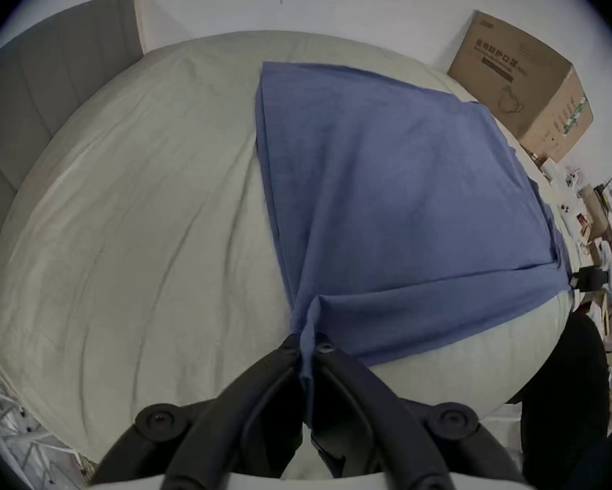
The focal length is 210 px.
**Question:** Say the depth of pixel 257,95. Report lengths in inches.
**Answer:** It's about 8.8 in away.

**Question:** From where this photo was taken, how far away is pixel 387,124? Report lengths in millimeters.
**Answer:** About 219 mm from the camera.

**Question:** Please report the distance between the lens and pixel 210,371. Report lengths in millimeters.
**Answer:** Its depth is about 96 mm.

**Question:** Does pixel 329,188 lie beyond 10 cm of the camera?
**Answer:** Yes

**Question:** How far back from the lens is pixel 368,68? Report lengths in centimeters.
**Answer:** Roughly 35.5 cm.

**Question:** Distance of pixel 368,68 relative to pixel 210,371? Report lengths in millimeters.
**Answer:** It's about 571 mm.

